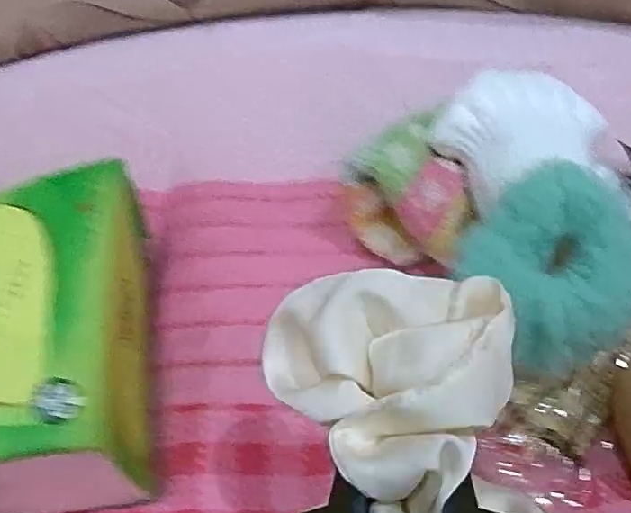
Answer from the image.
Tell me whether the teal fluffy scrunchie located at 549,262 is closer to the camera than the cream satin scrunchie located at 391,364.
No
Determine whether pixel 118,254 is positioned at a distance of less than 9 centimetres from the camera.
No
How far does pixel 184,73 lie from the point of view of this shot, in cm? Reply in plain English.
In this image, the depth of pixel 184,73 is roughly 38.6 centimetres.
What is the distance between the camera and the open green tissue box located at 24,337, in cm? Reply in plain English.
The open green tissue box located at 24,337 has a depth from the camera of 16.9 centimetres.
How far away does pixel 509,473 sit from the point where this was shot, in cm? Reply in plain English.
In camera coordinates, pixel 509,473 has a depth of 18.7 centimetres.
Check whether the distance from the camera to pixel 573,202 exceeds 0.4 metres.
No
